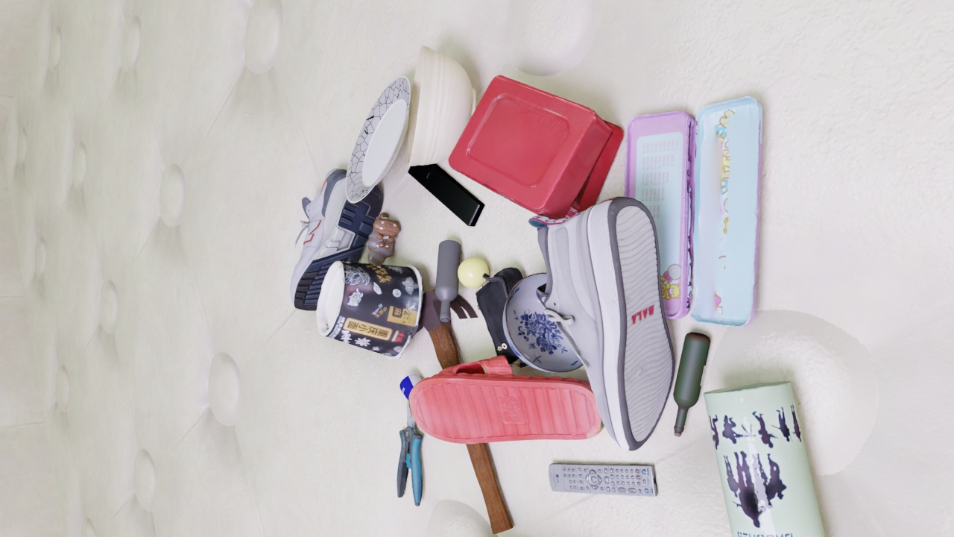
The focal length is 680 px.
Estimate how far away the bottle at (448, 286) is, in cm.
88.9
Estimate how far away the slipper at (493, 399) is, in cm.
80.8
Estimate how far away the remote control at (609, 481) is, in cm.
75.7
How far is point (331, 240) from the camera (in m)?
1.04
